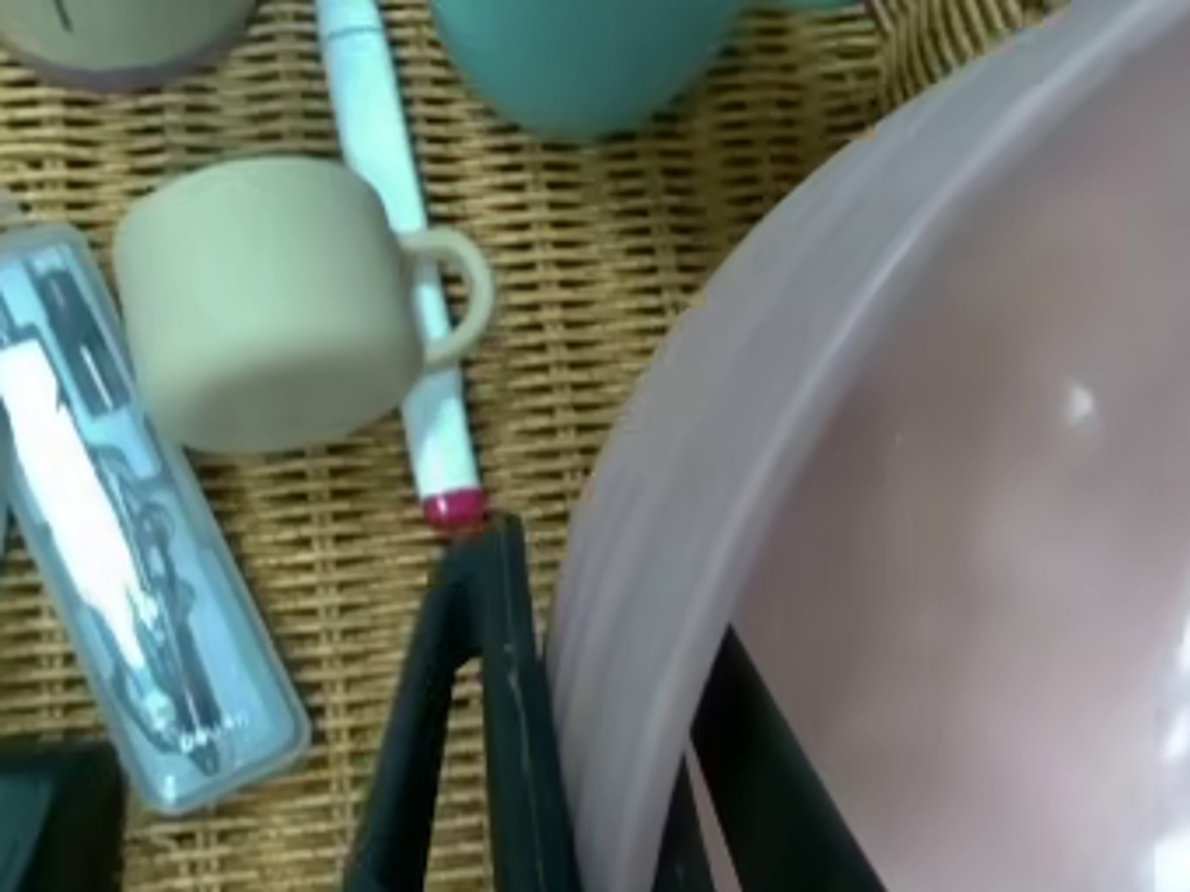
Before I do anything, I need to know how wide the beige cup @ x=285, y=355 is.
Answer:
about 2.9 in
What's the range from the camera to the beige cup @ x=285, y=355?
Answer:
about 8.3 in
